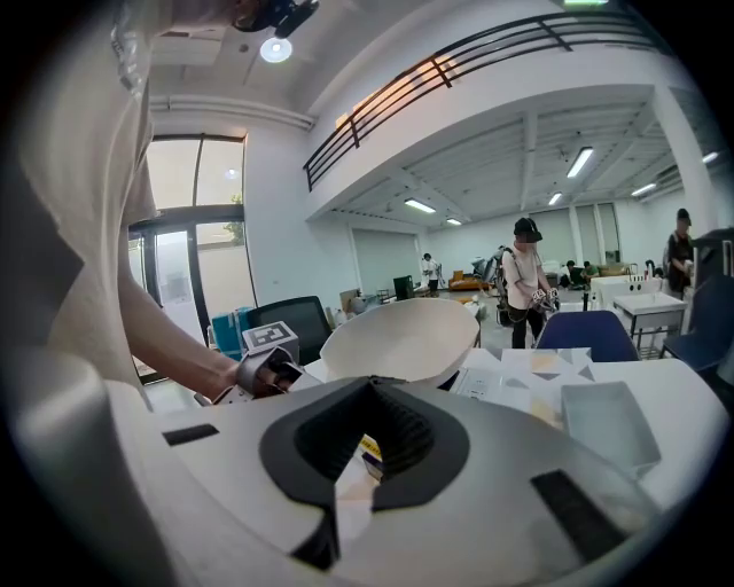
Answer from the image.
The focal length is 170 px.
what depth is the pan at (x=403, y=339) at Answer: That's 1.4 feet.
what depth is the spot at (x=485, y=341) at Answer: That's 8.2 feet.
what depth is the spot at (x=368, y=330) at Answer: That's 1.5 feet.
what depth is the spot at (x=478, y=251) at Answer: That's 17.1 feet.
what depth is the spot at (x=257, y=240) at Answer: That's 9.3 feet.
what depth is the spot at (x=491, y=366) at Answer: That's 1.4 feet.
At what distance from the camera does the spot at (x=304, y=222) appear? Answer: Its depth is about 11.3 feet.
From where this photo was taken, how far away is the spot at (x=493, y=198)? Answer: 12.8 feet, roughly.
